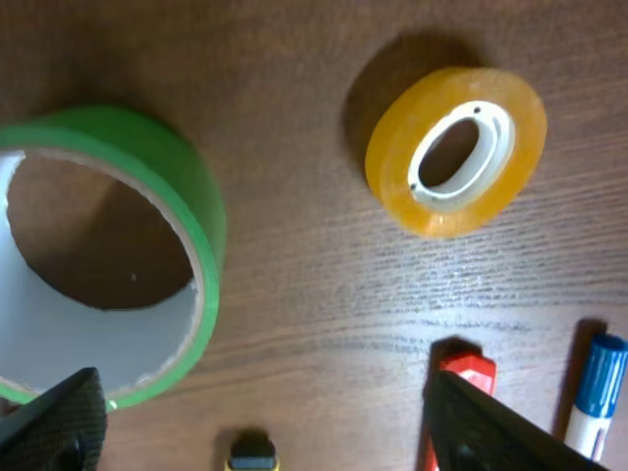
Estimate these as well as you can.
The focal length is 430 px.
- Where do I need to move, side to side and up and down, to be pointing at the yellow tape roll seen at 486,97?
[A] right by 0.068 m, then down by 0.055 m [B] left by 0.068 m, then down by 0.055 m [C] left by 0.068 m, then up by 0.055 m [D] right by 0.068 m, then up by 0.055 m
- D
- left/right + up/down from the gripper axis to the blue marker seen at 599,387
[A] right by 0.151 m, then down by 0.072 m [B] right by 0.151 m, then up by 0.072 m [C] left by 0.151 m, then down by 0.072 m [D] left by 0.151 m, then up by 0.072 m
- A
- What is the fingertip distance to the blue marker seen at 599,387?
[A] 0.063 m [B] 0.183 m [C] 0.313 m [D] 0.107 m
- B
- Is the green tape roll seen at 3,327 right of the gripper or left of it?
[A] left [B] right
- A
